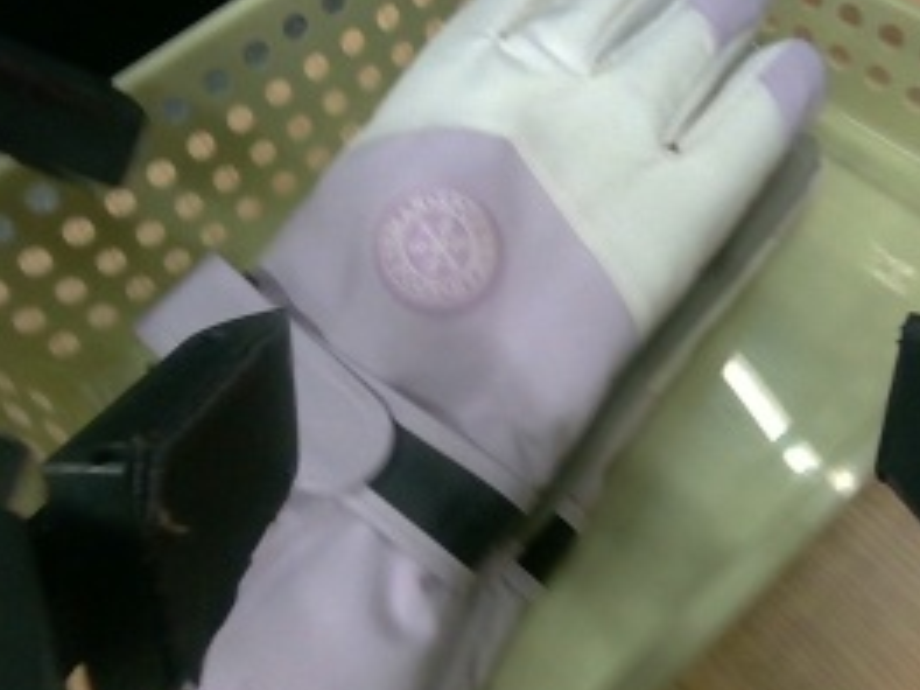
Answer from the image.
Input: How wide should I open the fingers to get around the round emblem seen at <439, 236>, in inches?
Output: 1.1 in
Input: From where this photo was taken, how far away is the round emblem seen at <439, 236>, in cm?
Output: 17.5 cm
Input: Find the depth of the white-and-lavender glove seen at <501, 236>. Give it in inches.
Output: 7.0 in
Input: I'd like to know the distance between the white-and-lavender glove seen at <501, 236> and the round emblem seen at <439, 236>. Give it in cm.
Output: 1.5 cm
